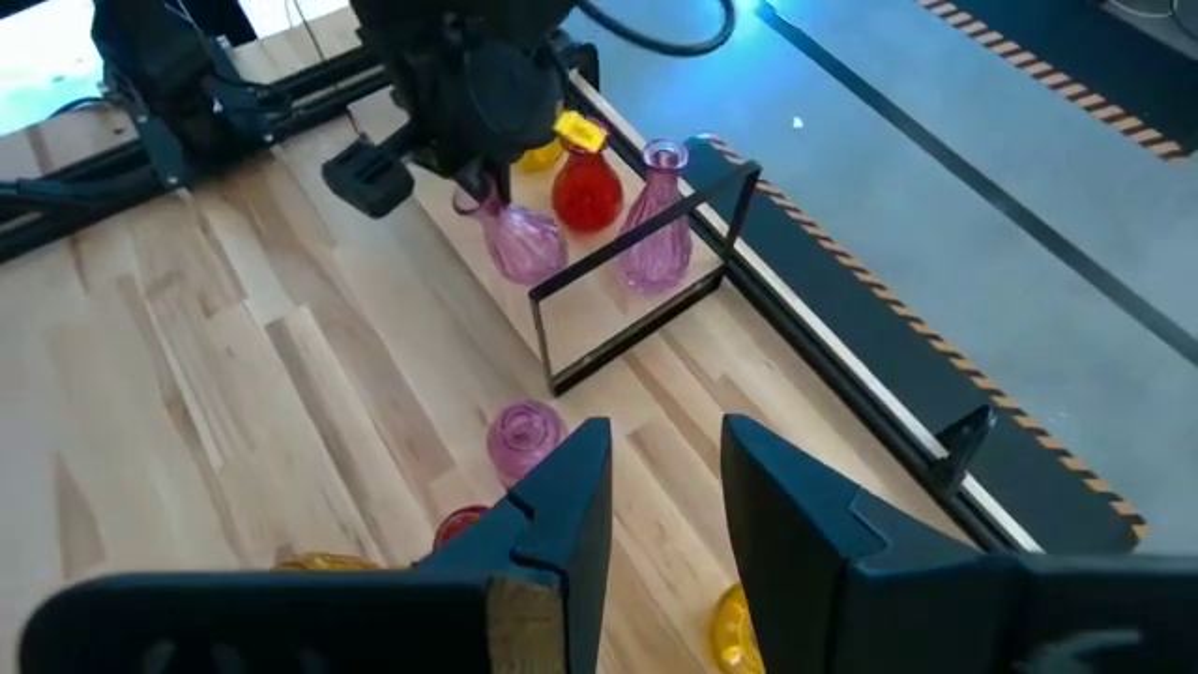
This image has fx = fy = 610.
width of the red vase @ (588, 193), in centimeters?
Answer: 6.5 centimeters
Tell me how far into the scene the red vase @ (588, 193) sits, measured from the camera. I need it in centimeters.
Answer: 55.1 centimeters
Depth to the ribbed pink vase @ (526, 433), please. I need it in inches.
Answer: 16.8 inches
